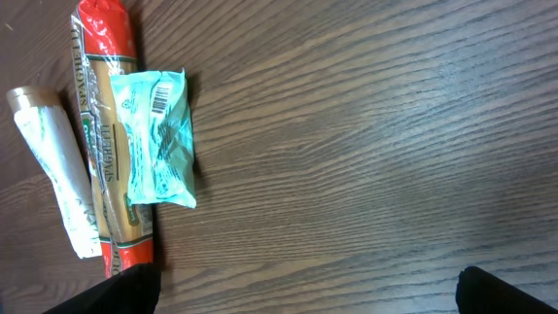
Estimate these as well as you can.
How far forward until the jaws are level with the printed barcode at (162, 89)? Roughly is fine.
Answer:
21 centimetres
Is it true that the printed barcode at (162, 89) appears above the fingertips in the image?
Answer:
yes
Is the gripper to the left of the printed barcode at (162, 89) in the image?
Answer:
no
